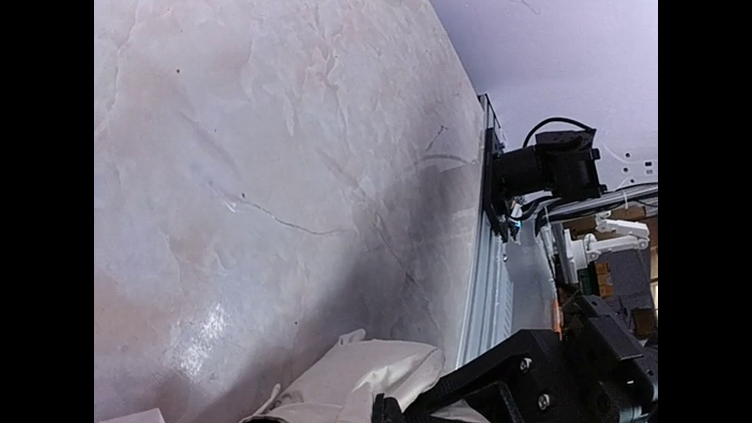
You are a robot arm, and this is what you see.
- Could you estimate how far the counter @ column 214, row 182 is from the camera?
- The range from the camera to the counter @ column 214, row 182 is 4.9 inches.
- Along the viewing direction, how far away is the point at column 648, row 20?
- From the lens, the point at column 648, row 20 is about 18.7 inches away.
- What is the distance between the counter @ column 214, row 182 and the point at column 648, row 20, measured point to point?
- The segment joining the counter @ column 214, row 182 and the point at column 648, row 20 has a length of 27.9 inches.
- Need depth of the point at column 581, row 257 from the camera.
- From where the picture was taken, the point at column 581, row 257 is about 49.6 inches away.
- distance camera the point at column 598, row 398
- The distance between the camera and the point at column 598, row 398 comes out to 4.6 inches.
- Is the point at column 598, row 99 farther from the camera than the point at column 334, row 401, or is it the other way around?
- Of the point at column 598, row 99 and the point at column 334, row 401, the camera is farther from the point at column 598, row 99.
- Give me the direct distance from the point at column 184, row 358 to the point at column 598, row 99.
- The distance separating the point at column 184, row 358 and the point at column 598, row 99 is roughly 28.8 inches.
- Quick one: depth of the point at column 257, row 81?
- From where the picture was taken, the point at column 257, row 81 is about 6.1 inches away.
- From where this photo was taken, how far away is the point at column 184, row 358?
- Measured from the camera, the point at column 184, row 358 is 3.8 inches away.
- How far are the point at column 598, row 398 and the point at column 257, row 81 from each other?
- The real-world distance between the point at column 598, row 398 and the point at column 257, row 81 is approximately 7.6 inches.
